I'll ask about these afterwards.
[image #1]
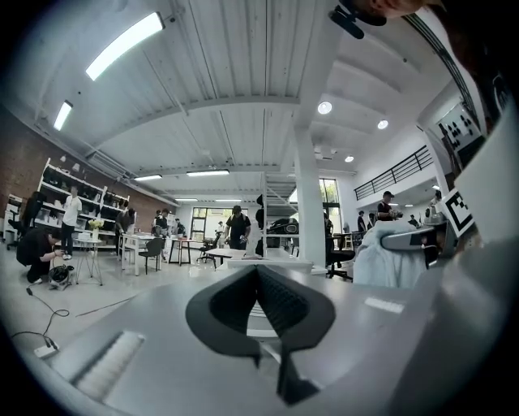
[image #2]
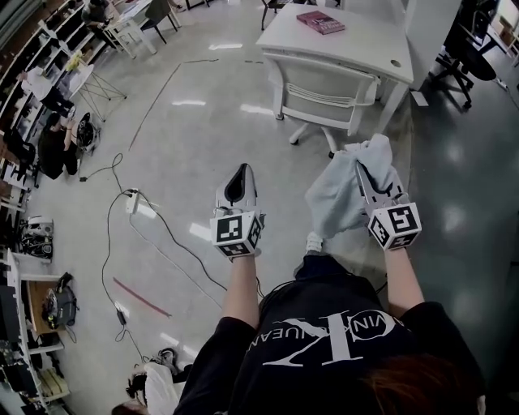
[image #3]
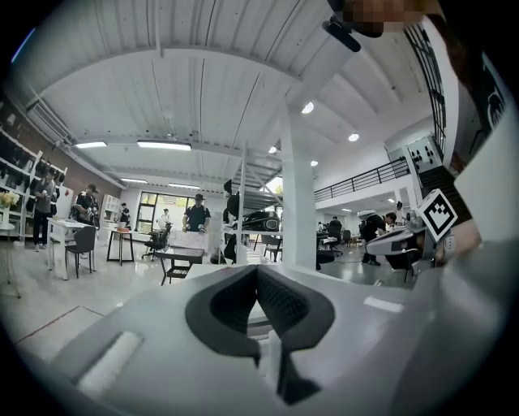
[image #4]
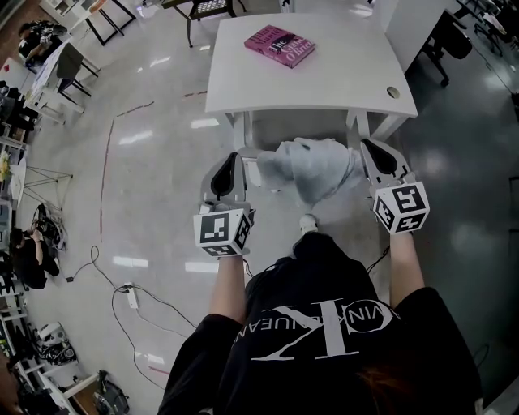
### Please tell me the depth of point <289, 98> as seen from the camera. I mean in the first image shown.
Point <289, 98> sits about 4.8 ft away.

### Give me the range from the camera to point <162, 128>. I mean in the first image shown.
6.3 ft or so.

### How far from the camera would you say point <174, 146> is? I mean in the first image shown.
8.2 ft or so.

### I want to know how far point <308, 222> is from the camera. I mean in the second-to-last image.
3.6 ft, roughly.

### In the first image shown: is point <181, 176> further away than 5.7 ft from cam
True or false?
True.

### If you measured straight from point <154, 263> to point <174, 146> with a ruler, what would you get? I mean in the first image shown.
Estimated: 10.7 ft.

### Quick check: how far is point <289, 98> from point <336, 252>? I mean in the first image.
Roughly 8.0 ft in a straight line.

